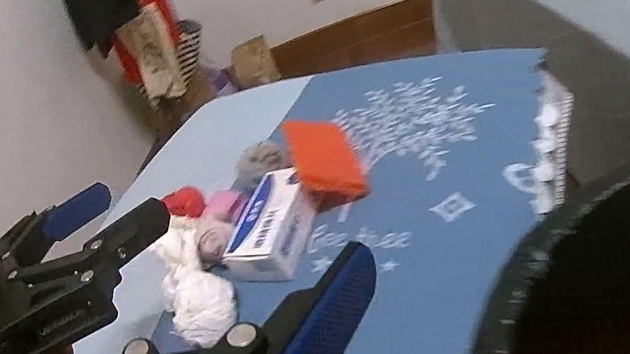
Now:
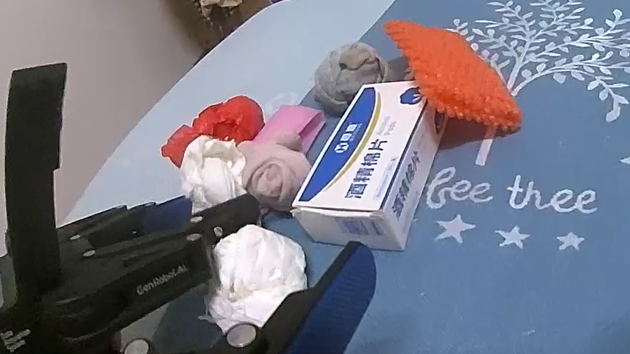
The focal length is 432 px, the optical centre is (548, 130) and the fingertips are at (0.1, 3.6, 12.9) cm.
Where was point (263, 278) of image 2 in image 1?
[207, 301]
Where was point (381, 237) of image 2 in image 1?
[276, 272]
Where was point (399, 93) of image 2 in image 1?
[287, 177]
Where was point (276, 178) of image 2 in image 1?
[216, 241]
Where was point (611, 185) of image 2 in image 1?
[420, 226]
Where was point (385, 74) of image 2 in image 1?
[283, 162]
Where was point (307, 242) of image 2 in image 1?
[234, 280]
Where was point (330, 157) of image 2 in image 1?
[245, 224]
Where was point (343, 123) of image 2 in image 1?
[253, 201]
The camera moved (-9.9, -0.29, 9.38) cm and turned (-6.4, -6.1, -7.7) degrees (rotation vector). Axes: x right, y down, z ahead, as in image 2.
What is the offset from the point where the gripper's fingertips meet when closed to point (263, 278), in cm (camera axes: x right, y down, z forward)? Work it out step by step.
Match in image 1: (207, 301)
Lens distortion: too large to triangulate
Depth by eye ≈ 15.0 cm
Right of the camera ≈ -12.5 cm
Down from the camera ≈ 6.4 cm
From the fingertips = (right, down, depth) − fingertips = (-12.5, 6.4, 15.0) − (0.1, 3.6, 12.9) = (-12.6, 2.8, 2.1) cm
Between the fingers? no
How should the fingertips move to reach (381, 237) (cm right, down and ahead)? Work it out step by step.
Match in image 1: (276, 272)
Lens distortion: too large to triangulate
Depth by eye ≈ 18.8 cm
Right of the camera ≈ -7.9 cm
Down from the camera ≈ 5.0 cm
From the fingertips = (right, down, depth) − fingertips = (-7.9, 5.0, 18.8) − (0.1, 3.6, 12.9) = (-8.0, 1.4, 5.9) cm
Between the fingers? no
